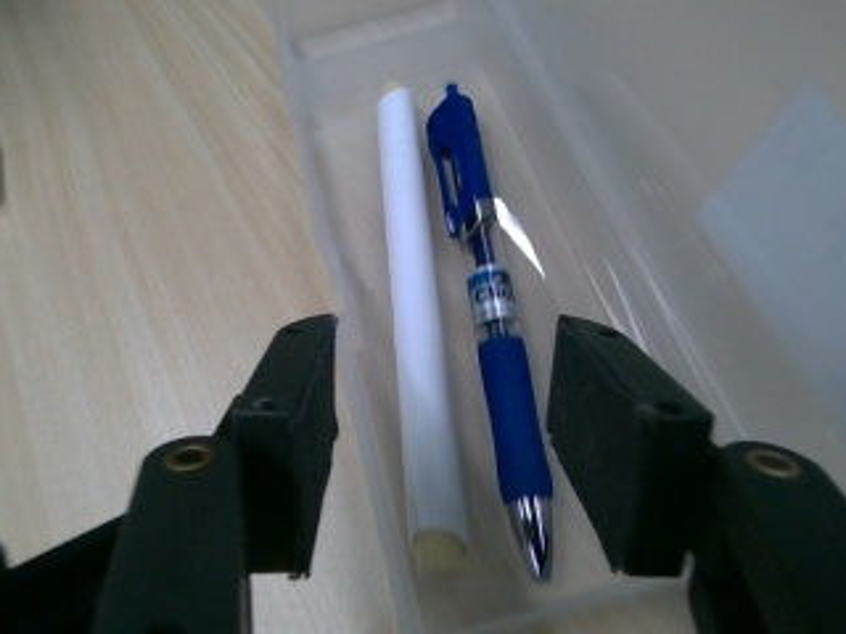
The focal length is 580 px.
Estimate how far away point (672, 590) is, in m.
0.119
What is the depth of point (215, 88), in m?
0.215
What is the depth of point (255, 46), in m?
0.225
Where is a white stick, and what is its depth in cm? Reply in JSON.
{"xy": [432, 474], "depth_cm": 12.4}
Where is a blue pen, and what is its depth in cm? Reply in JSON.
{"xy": [453, 122], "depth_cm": 17.5}
